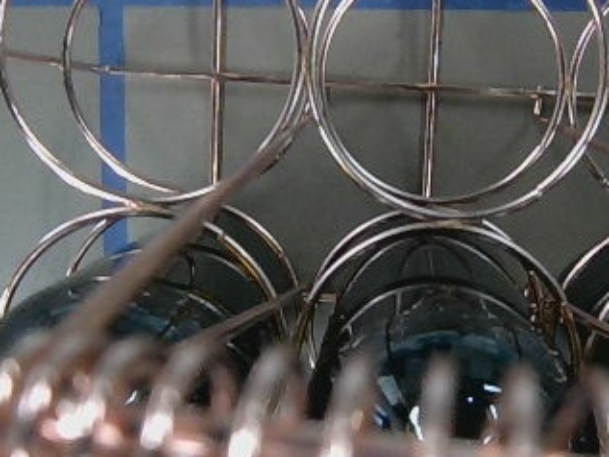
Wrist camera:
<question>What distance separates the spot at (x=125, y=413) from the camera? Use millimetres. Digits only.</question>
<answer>143</answer>
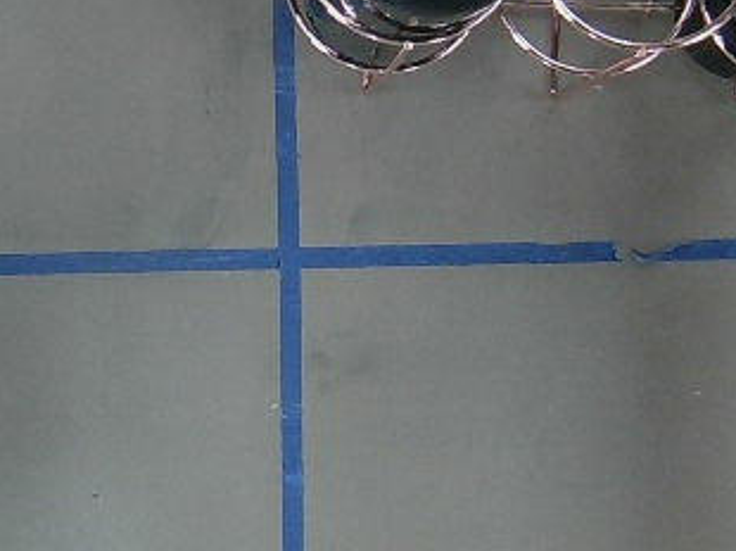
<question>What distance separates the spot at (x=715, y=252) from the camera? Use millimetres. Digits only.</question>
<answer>540</answer>
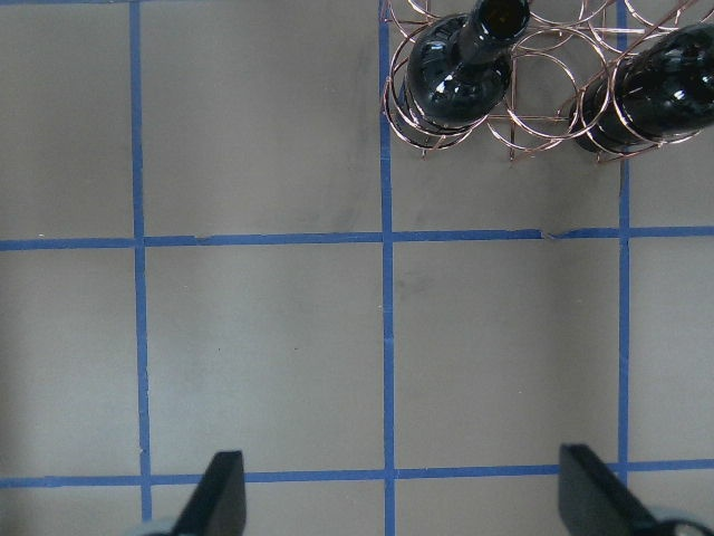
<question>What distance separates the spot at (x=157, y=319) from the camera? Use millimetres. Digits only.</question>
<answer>511</answer>
